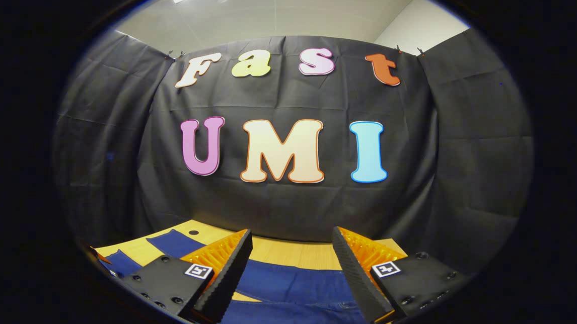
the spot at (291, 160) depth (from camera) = 66.0 centimetres.
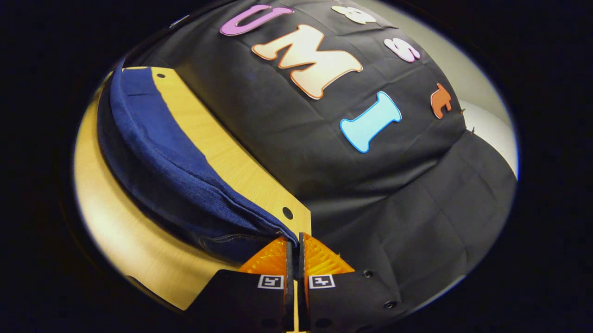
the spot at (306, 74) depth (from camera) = 40.7 centimetres.
